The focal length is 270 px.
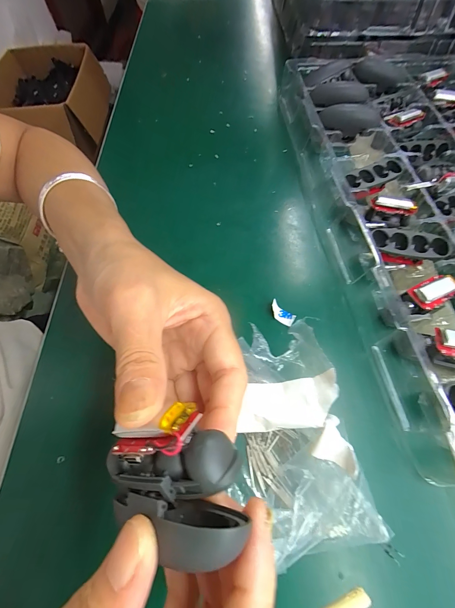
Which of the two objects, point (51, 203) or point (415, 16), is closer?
point (51, 203)

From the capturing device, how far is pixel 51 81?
3.789ft

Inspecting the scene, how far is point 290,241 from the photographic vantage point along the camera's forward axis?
10.38 inches

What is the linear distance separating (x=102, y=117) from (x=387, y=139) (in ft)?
4.520

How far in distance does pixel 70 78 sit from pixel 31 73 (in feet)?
0.619

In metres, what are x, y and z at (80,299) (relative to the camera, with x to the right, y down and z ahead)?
(-0.092, -0.003, 0.171)

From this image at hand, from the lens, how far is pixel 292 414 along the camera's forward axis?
15.1 centimetres

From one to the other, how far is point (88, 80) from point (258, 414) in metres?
1.557

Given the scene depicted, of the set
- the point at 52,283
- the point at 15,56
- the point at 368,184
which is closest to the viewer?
the point at 368,184

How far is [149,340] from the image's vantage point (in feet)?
0.397

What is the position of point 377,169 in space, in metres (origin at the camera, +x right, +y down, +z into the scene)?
(0.148, -0.133, 0.270)

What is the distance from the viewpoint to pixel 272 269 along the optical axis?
25.4 cm

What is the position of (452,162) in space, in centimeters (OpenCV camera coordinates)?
(22.7, -14.3, 27.6)

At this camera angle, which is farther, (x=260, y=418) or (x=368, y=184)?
(x=368, y=184)

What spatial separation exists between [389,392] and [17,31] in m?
1.838

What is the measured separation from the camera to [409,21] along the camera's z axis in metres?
0.342

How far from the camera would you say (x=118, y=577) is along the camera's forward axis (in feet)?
0.265

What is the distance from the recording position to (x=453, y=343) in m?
0.187

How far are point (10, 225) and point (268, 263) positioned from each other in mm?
859

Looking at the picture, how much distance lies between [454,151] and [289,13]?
36.5cm

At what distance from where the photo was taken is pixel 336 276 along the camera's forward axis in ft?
0.811

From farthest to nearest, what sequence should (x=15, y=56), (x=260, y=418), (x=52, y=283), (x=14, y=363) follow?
(x=15, y=56), (x=52, y=283), (x=14, y=363), (x=260, y=418)

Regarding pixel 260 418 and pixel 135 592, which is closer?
pixel 135 592
